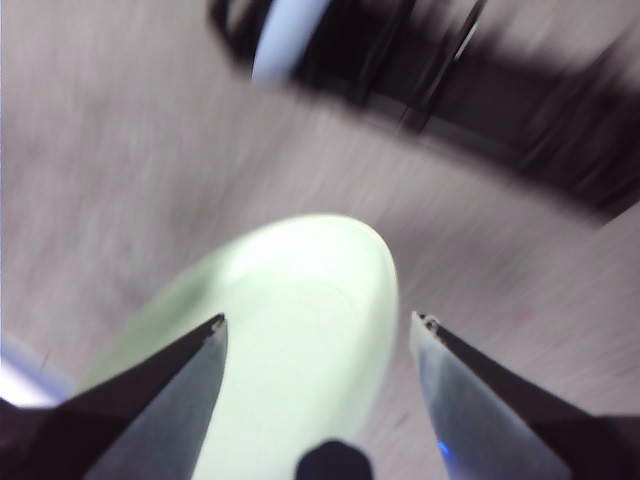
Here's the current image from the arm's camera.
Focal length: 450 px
**Question:** Aligning with the racked plate located at (284, 40). Lateral correction? Vertical correction (inches)?
**Answer:** 1.3 in left, then 3.4 in up

**Question:** Aligning with the rack located at (479, 90). Lateral correction? Vertical correction (inches)?
**Answer:** 5.6 in right, then 1.9 in up

**Question:** Tell me the gap between the fingertips and the held plate located at (301, 331). Measure in inches.
**Answer:** Around 6.2 in

**Question:** For this image, determine the depth of the rack located at (479, 90). Measure in inches.
**Answer:** Around 16.9 in

